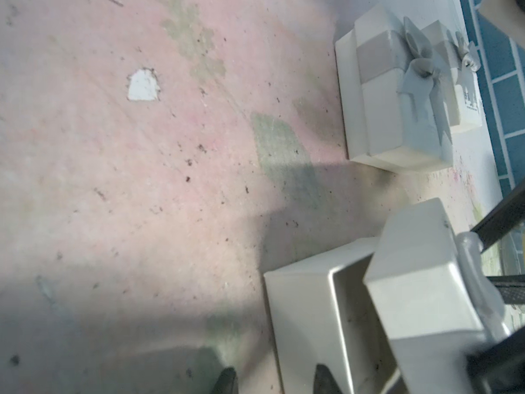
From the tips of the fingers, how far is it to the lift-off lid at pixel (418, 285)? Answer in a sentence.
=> The straight-line distance between the gripper tips and the lift-off lid at pixel (418, 285) is 5.2 cm.
